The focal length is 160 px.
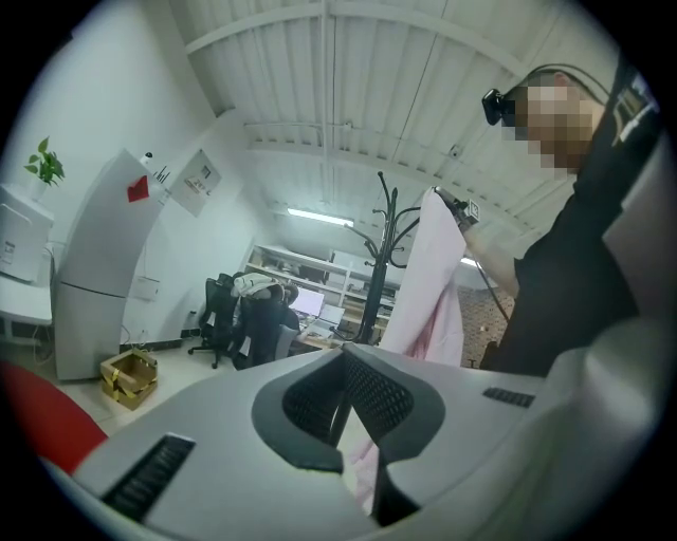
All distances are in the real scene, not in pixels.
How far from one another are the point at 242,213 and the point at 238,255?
0.717 m

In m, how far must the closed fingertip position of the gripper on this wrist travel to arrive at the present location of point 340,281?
4.003

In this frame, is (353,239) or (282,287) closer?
(282,287)

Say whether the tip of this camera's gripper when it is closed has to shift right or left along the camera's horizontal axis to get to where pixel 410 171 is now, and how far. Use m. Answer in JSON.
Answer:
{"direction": "right", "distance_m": 0.837}

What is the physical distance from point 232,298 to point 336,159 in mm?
2030

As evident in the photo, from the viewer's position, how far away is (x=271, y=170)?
7.414 ft

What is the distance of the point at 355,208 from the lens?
2.758 metres

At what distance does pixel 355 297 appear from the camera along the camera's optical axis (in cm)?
271.5

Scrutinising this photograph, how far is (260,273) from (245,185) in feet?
4.997

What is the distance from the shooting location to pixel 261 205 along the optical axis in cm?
279.5

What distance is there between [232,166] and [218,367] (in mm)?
2489

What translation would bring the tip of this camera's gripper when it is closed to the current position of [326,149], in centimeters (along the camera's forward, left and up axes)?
(135.6, 15.4, 132.2)

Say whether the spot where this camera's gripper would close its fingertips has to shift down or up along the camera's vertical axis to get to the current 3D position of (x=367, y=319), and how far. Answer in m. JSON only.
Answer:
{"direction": "down", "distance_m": 0.129}

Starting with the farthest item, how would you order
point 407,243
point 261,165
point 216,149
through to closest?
point 407,243, point 261,165, point 216,149

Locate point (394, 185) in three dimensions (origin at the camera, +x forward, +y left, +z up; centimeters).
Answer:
(202.0, -75.5, 116.0)

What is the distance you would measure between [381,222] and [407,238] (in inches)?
29.69

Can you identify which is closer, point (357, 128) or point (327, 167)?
point (357, 128)

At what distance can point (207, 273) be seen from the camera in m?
1.820

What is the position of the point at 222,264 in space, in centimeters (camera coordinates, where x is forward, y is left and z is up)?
(213.0, 180.4, 5.3)

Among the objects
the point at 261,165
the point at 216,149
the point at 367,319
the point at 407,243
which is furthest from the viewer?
the point at 407,243

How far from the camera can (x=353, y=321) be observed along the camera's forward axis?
2.563 metres

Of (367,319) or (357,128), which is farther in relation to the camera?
(357,128)

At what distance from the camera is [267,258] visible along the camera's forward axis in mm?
3219

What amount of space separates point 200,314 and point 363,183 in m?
3.008

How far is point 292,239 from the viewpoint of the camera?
13.166ft

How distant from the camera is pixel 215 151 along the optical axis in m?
1.251

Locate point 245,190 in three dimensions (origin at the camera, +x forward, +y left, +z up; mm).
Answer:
(2225, 1529, 1263)
